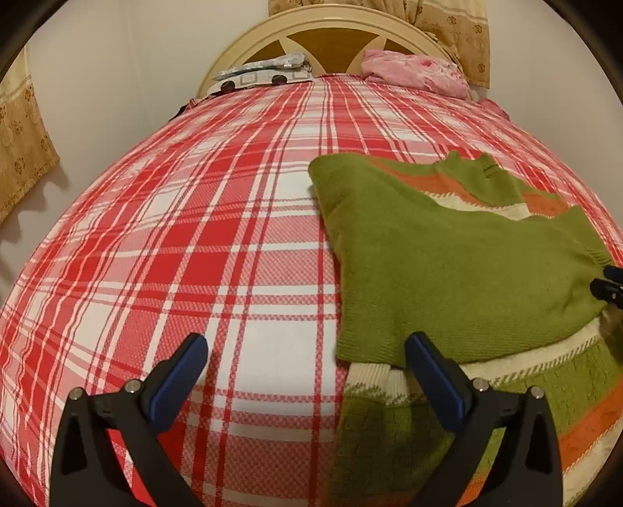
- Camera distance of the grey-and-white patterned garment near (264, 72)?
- 93.5 centimetres
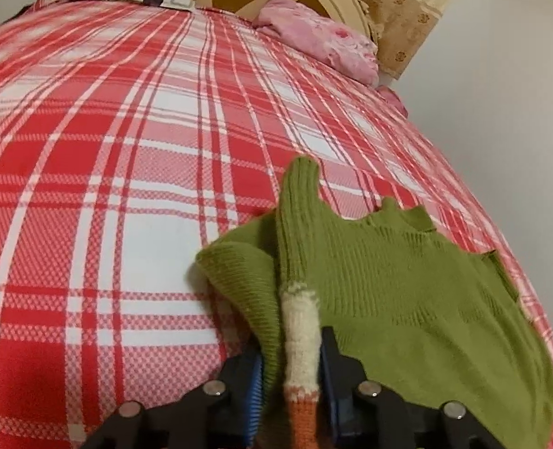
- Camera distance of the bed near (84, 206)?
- 11.9 centimetres
